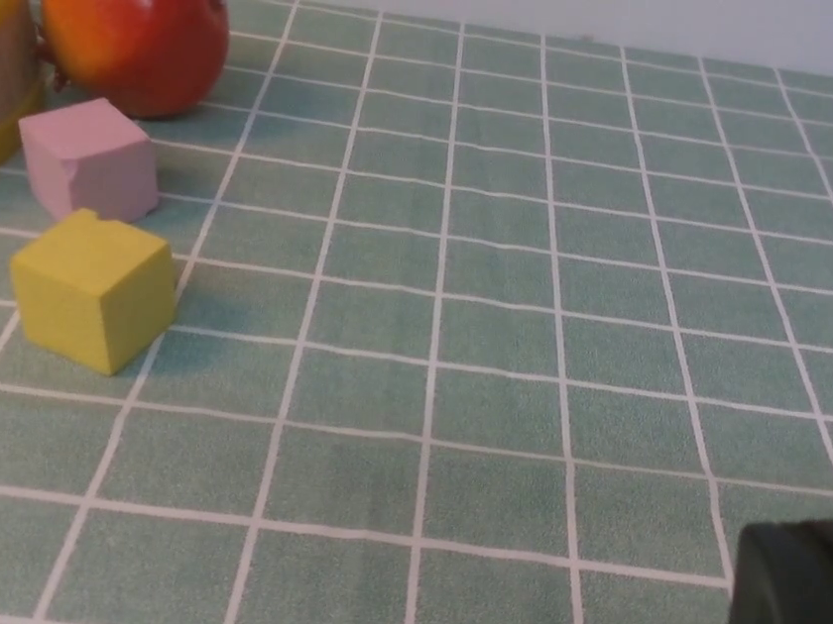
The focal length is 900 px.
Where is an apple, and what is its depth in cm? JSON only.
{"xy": [139, 51], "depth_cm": 37.0}
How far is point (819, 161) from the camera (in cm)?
47.2
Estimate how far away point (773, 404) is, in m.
0.331
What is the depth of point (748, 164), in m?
0.460
